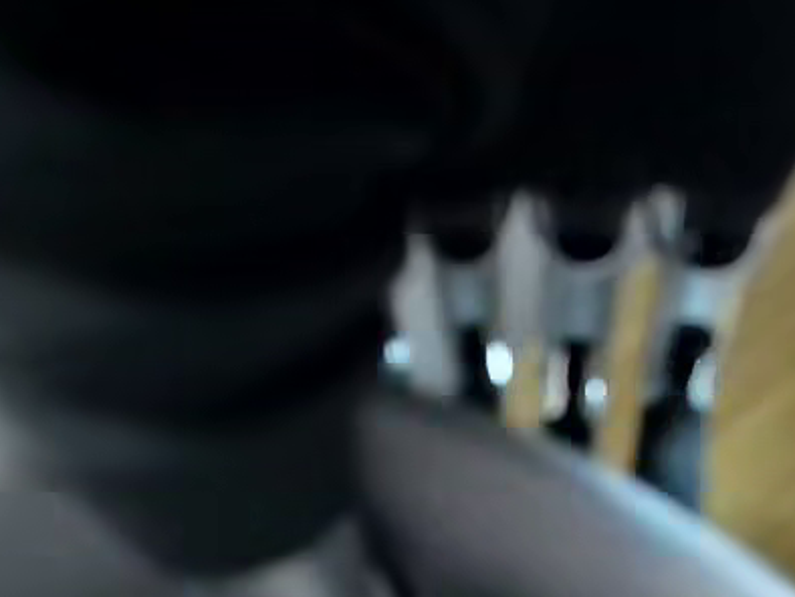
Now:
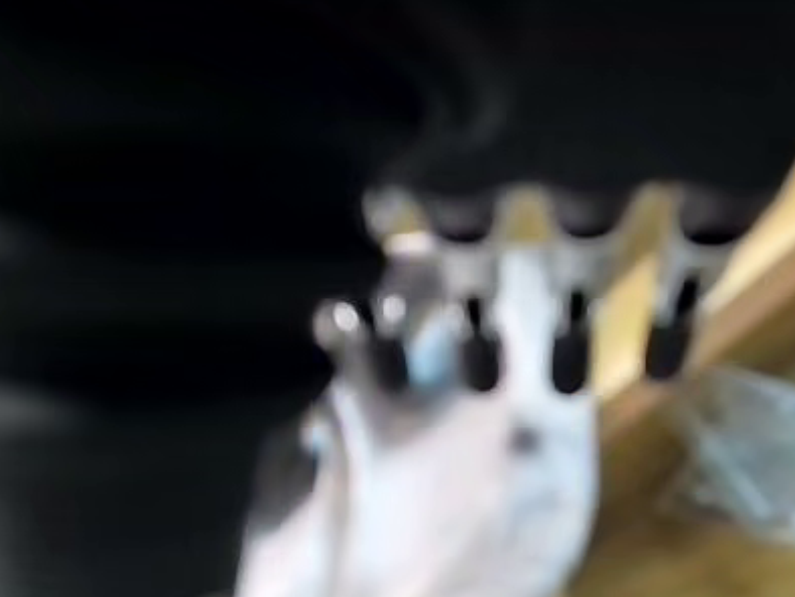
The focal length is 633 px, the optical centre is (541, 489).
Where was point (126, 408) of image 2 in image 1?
on the gripper
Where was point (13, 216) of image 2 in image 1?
on the gripper
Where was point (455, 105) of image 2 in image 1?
on the gripper
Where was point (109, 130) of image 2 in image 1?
on the gripper
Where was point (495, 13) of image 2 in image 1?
on the gripper
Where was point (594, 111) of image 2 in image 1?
on the gripper
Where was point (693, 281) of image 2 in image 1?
on the gripper
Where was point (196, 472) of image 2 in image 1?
on the gripper
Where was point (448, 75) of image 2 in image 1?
on the gripper
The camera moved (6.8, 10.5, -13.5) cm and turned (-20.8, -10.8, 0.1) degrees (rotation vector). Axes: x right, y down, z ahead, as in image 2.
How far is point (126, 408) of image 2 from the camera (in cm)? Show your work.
In image 1: it moves with the camera, so can't triangulate
Depth ≈ 6.1 cm
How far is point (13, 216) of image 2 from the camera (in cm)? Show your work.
In image 1: it moves with the camera, so can't triangulate
Depth ≈ 4.9 cm
